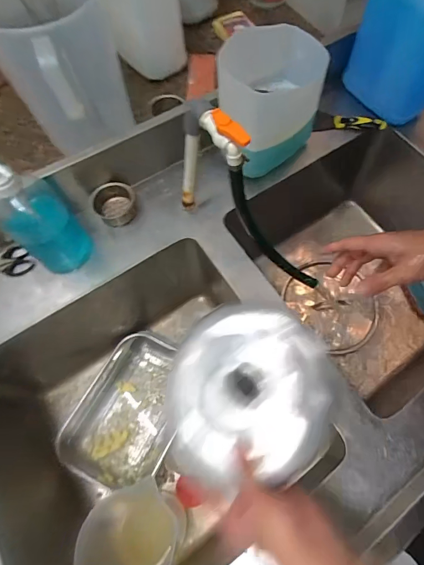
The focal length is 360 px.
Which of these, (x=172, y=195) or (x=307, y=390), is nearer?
(x=307, y=390)

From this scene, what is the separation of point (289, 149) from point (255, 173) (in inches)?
3.11

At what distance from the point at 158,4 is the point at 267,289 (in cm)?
69.9

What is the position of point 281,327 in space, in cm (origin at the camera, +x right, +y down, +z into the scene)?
(9.0, 5.4, 44.3)

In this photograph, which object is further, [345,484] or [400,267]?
[345,484]

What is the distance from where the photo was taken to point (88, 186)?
2.459 feet

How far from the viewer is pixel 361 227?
0.991 metres

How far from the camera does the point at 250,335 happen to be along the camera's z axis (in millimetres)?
448

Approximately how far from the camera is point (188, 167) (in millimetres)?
605

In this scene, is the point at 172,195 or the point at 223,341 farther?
the point at 172,195

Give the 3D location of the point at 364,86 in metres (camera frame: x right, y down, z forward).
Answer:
(0.322, -0.413, 0.699)

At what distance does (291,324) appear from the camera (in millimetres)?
440

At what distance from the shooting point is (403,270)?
399mm

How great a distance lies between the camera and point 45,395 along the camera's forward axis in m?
0.884

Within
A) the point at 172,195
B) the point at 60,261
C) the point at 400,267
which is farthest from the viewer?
the point at 172,195

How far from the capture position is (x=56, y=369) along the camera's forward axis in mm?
869

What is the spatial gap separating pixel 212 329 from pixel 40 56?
0.445 m

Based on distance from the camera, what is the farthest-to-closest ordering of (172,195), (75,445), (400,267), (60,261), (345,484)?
(75,445) > (172,195) > (60,261) > (345,484) > (400,267)

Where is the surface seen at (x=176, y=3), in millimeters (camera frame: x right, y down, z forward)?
(-76, -640, 805)

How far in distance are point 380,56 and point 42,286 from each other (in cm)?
76.7

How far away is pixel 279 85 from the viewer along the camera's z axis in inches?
27.07

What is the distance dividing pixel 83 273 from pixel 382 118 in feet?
2.261

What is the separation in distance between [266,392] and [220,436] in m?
0.070
